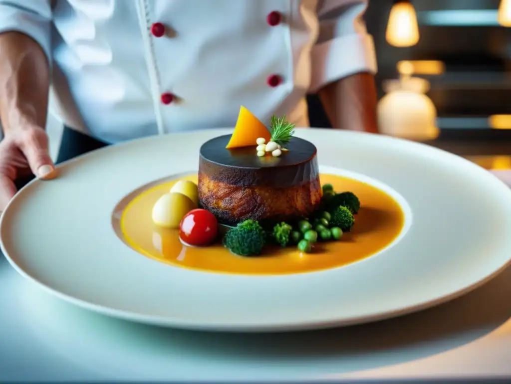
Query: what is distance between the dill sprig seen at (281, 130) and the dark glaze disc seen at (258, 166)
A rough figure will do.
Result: 4 centimetres
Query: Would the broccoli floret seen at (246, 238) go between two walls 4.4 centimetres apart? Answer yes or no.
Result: yes
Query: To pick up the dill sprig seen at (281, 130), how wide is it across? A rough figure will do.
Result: 2 centimetres
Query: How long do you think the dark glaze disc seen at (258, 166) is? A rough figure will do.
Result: 8 centimetres
